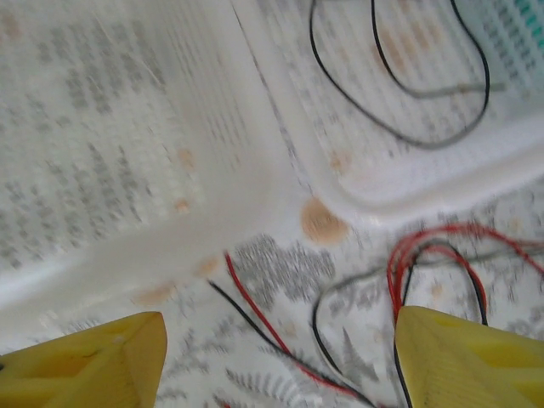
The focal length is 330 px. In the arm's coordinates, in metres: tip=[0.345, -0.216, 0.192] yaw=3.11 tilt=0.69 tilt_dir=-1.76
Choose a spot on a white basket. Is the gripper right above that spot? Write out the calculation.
White basket: at (125, 186)
Going straight down, the gripper lands at: (251, 296)
Offset right in the image ≈ -0.101 m
Offset up in the image ≈ 0.085 m
Image right, in the arm's axes = (cos(yaw), sin(yaw)) = (cos(3.11), sin(3.11)) = (-1.000, 0.032)
Image up, in the arm's axes = (-sin(yaw), cos(yaw)) = (-0.032, -1.000)
Move = offset right · image right + offset up · image up = -0.101 · (-1.000, 0.032) + 0.085 · (-0.032, -1.000) = (0.098, -0.088) m
New position = tip + move = (0.345, -0.216) + (0.098, -0.088) = (0.443, -0.304) m
Length of the move = √(0.098² + (-0.088)²) = 0.132 m
Lined up (within 0.02 m)? 0.132 ≥ 0.02, so no
